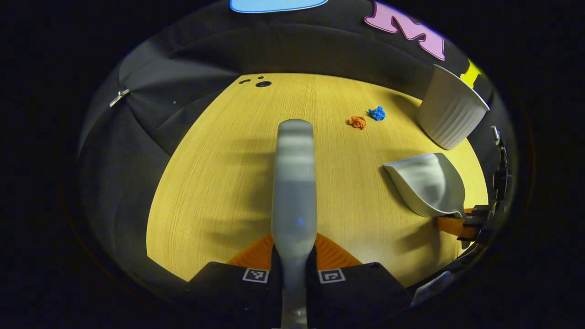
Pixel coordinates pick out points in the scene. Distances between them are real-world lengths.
distance between point column 284, row 92 and point column 355, row 136: 9.9 inches
point column 258, row 213 → point column 312, row 121 length: 9.2 inches
nearest to cam (point column 284, row 92|point column 407, row 159): Point column 407, row 159
viewer distance to point column 258, row 213: 7.6 inches
distance point column 411, row 201 to point column 407, row 159: 4.2 inches
